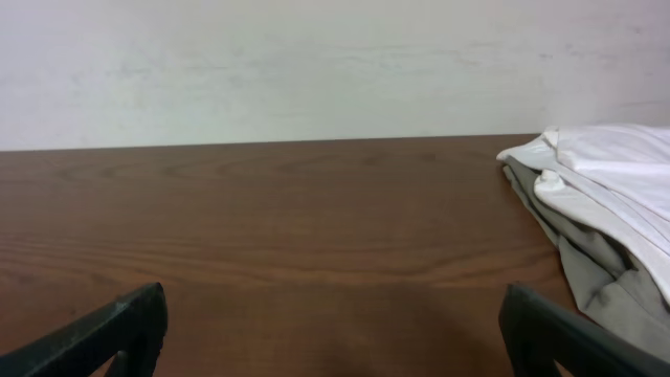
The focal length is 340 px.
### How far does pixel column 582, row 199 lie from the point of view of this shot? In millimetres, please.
338mm

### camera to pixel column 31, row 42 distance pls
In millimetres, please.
561mm

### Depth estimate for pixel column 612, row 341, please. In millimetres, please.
66mm

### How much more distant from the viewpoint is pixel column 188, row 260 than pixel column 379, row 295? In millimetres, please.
59mm

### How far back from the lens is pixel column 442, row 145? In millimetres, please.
560mm

